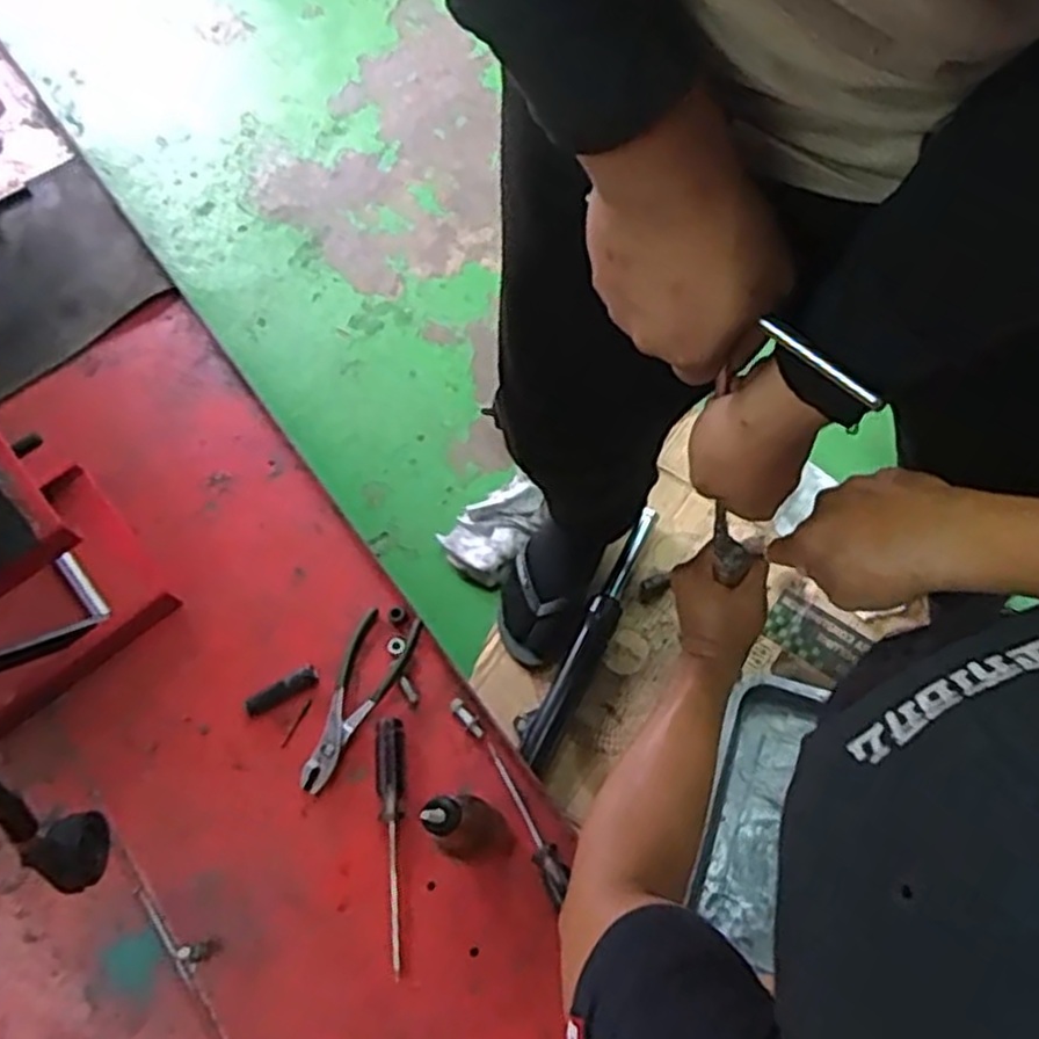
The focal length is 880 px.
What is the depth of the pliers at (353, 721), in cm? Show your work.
Edges: (378, 610), (302, 788)
Actual span across the view ≈ 20.5 cm
Span in the image = √((378 − 302)² + (788 − 610)²) = 194 px
Depth = focal length × actual span ÷ span in the image = 880 × 20.5 ÷ 194 = 93.0 cm
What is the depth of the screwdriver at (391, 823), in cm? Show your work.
Edges: (392, 716), (391, 969)
Actual span across the view ≈ 24.9 cm
Span in the image = √((392 − 391)² + (969 − 716)²) = 253 px
Depth = focal length × actual span ÷ span in the image = 880 × 24.9 ÷ 253 = 86.6 cm
